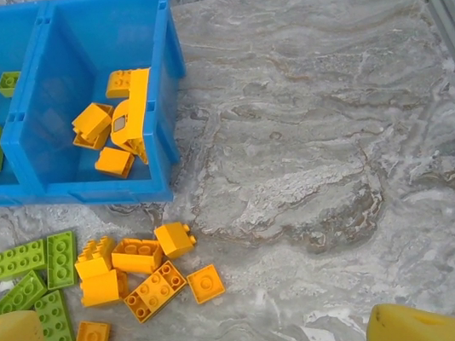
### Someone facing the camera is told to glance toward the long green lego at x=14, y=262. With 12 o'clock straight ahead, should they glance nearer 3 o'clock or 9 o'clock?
3 o'clock

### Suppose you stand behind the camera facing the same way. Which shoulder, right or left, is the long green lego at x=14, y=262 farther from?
right

